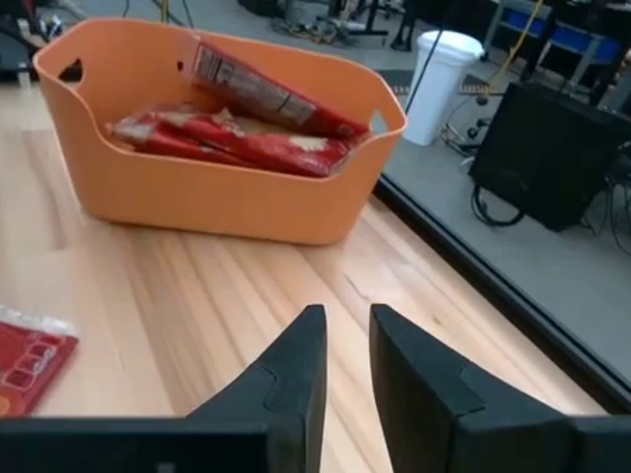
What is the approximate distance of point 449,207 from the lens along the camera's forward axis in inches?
87.42

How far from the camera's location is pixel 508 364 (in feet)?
1.135

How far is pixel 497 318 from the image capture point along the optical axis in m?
0.385

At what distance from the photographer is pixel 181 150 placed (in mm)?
365

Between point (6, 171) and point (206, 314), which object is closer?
point (206, 314)

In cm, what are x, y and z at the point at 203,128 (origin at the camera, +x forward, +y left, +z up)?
(36.7, 9.1, 8.8)

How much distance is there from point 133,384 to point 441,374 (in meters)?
0.240

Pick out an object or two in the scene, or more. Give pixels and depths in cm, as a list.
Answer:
- orange basket (214,185): 34.7 cm

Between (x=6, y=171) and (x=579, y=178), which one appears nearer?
(x=6, y=171)

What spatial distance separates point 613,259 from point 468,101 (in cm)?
136.1

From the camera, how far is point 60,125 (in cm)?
31.6

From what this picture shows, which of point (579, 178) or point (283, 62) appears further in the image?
point (579, 178)

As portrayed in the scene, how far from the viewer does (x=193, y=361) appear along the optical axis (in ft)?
0.935

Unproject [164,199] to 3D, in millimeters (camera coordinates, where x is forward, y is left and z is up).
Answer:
(353, 119, 29)

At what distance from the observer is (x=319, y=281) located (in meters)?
0.372

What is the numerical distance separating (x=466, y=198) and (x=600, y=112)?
0.705m

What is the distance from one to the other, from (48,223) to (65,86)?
12.1 centimetres

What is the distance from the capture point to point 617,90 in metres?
2.324
